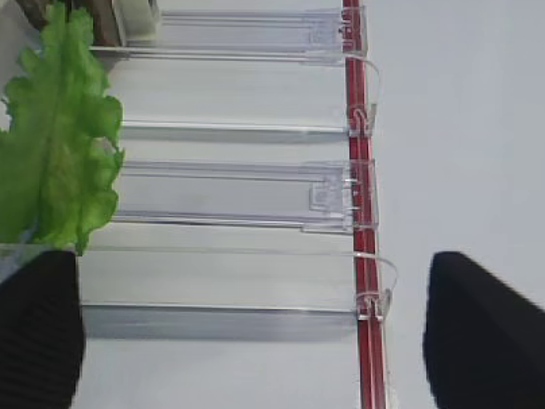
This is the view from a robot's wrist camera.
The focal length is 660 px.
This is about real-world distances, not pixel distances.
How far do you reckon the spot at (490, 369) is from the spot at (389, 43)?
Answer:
As the crow flies, the spot at (490, 369) to the spot at (389, 43) is 0.323 metres.
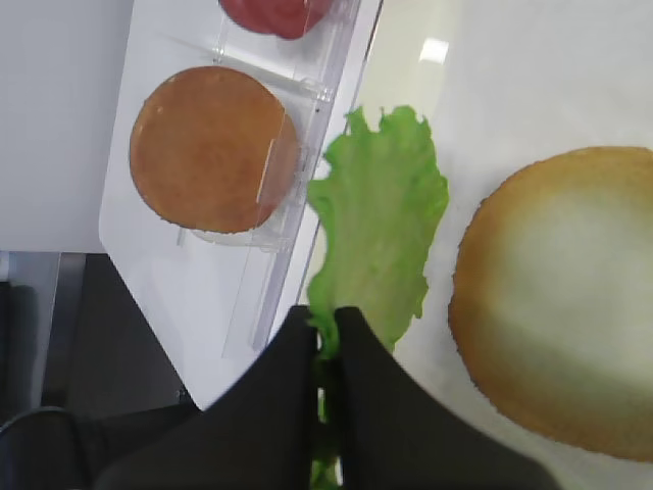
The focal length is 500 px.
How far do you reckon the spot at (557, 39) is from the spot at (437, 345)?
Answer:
As the crow flies, the spot at (557, 39) to the spot at (437, 345) is 0.131 metres.
